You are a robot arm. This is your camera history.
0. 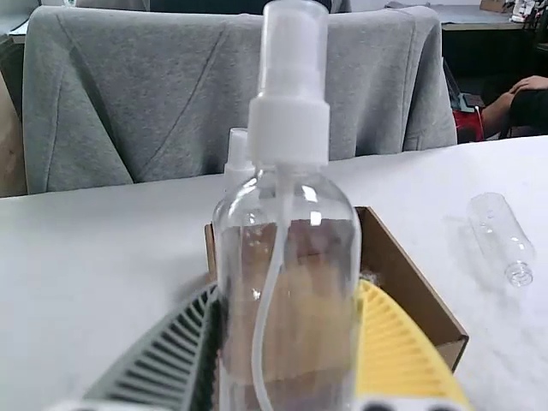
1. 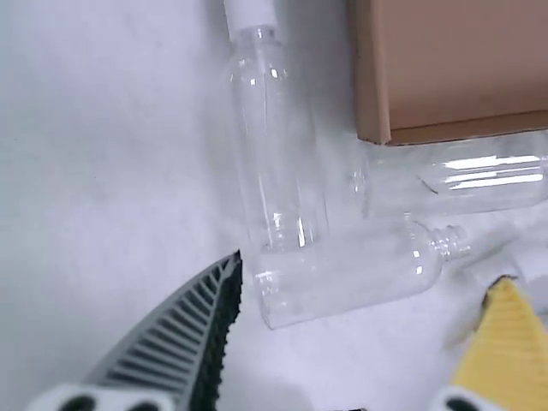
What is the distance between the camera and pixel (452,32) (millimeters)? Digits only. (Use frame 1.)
199
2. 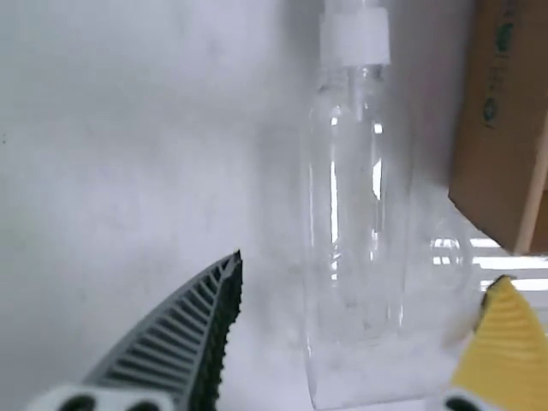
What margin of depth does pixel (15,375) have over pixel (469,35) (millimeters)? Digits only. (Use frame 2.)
54
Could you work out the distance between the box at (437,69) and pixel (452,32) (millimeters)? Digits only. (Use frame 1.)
20
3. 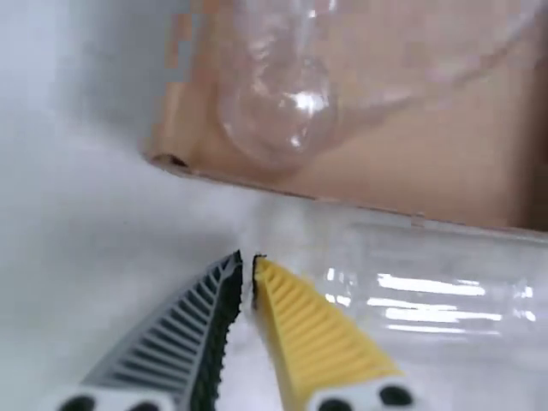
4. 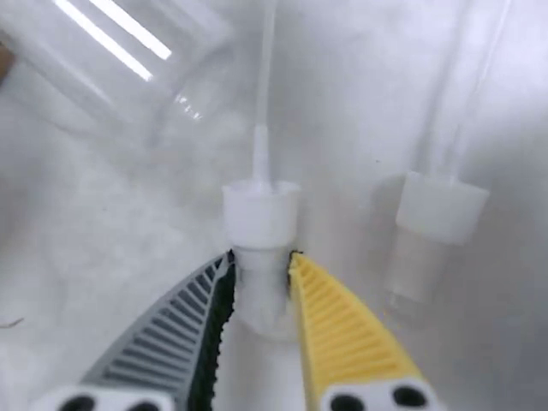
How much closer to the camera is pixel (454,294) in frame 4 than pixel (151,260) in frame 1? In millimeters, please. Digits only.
93
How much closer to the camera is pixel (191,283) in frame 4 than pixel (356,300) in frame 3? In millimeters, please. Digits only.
46
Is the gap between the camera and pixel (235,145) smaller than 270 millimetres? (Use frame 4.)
yes
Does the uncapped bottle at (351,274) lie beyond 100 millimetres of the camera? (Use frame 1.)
yes
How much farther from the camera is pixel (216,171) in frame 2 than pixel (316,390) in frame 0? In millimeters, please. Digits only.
64
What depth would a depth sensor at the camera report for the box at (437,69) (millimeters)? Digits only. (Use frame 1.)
203
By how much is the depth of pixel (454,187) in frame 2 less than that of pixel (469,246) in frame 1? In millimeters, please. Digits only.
59
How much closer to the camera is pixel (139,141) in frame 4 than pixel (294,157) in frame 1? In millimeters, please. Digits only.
78
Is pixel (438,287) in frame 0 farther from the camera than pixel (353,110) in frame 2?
yes
